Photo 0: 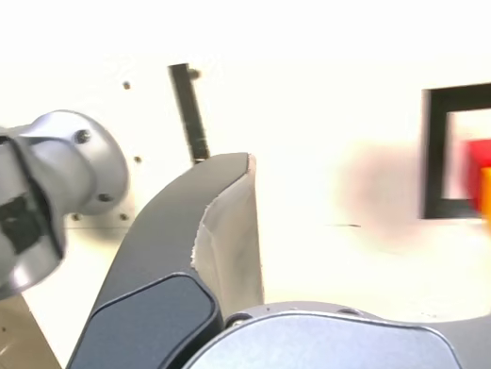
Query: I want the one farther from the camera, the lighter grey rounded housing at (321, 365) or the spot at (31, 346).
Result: the spot at (31, 346)
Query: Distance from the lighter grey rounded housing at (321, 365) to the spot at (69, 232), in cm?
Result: 40.6 cm
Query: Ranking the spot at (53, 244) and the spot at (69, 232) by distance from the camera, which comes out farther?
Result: the spot at (69, 232)
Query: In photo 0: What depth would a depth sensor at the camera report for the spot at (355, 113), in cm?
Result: 27.6 cm
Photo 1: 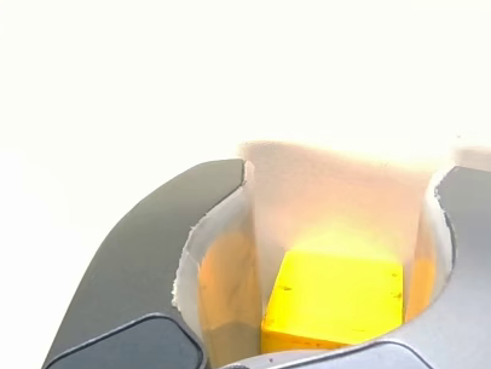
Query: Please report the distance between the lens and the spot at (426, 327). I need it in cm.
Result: 6.1 cm
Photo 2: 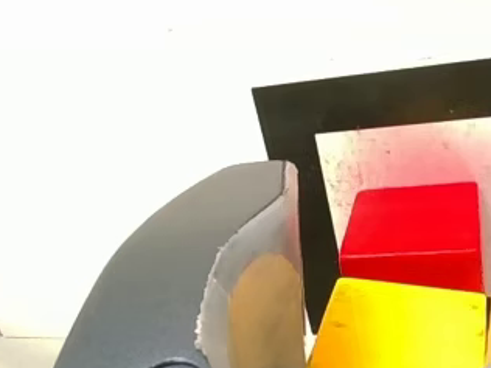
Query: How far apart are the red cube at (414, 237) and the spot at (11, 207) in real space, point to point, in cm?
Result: 16.9 cm
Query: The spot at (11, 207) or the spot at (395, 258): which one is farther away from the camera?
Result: the spot at (11, 207)
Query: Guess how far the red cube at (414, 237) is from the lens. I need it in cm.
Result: 17.5 cm
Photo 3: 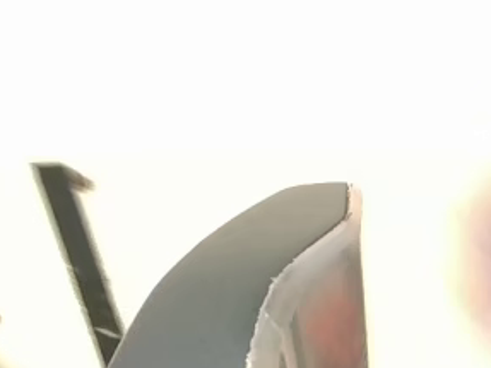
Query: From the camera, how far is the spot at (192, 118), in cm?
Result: 25.0 cm
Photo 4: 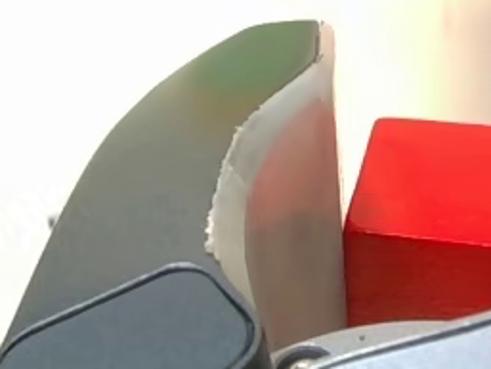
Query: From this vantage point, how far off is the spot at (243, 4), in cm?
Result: 27.1 cm
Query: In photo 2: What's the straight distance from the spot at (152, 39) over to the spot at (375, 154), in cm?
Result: 8.2 cm
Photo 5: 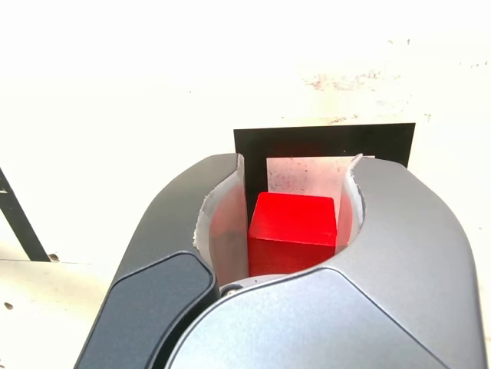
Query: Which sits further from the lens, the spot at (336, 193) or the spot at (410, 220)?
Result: the spot at (336, 193)
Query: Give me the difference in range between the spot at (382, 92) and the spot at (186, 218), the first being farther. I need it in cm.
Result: 6.8 cm
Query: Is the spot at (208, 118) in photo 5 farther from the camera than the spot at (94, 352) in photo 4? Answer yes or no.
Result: yes
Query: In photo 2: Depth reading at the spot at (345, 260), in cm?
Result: 17.4 cm
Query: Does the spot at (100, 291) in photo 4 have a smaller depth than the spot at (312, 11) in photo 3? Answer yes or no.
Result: yes
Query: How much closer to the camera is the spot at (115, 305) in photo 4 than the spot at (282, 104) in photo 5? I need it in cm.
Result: 8.6 cm
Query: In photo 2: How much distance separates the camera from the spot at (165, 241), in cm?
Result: 9.4 cm
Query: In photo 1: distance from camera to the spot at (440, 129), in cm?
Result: 13.2 cm
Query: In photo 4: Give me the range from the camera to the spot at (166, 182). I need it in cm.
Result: 8.7 cm
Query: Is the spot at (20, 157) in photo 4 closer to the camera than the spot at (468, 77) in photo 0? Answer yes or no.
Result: no
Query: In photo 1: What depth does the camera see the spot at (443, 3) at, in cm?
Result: 11.9 cm
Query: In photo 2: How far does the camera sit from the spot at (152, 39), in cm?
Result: 20.4 cm
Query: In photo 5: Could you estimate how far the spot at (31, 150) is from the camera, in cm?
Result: 19.9 cm
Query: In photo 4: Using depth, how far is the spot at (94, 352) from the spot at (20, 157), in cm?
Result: 27.4 cm
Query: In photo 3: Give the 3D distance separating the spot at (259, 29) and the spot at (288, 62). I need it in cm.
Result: 1.4 cm
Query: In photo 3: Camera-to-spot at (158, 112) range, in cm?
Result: 25.5 cm
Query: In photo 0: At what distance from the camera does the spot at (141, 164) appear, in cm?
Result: 34.1 cm
